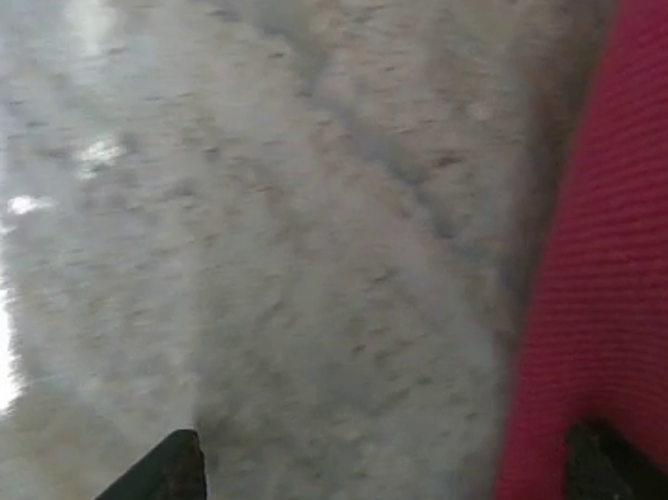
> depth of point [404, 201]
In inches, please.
approx. 3.7 in
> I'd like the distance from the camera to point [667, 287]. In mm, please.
approx. 76 mm
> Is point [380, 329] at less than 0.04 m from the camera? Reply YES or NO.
NO
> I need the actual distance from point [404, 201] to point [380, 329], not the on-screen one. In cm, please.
approx. 1.8 cm
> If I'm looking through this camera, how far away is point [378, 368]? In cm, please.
approx. 10.1 cm
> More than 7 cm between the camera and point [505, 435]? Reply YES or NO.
YES
